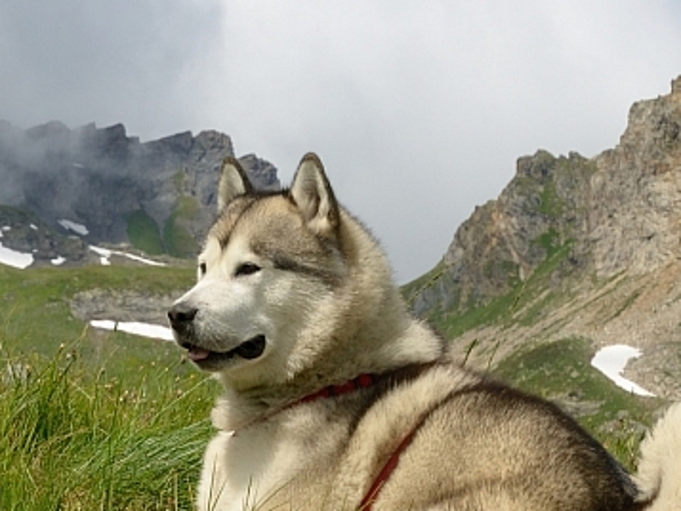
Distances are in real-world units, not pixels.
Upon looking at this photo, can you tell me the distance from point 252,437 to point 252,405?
0.36 m

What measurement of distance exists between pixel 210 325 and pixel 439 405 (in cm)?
137

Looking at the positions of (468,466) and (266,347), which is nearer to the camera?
(468,466)

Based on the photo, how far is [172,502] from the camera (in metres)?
6.76

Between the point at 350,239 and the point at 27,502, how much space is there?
3.21 m

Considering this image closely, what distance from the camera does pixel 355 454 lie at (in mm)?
6026

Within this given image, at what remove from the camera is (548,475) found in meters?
5.25

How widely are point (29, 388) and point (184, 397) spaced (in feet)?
4.69

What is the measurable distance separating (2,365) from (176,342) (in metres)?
1.30

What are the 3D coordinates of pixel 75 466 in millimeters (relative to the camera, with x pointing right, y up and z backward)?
(-1419, -1132, -5816)

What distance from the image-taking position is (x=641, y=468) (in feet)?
18.2

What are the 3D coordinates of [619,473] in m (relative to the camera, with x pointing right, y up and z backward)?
(1.33, -1.06, -5.54)

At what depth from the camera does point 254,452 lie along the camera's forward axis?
20.6 feet

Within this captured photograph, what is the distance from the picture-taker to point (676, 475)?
4966 mm

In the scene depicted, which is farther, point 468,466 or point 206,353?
point 206,353

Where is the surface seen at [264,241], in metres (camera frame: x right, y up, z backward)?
(-0.48, 0.08, -6.92)

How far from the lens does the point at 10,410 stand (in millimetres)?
5885

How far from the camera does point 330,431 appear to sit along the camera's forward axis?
20.4 feet

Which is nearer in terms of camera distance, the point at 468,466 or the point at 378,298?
the point at 468,466

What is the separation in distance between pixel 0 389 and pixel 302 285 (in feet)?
6.28

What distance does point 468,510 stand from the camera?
514 cm
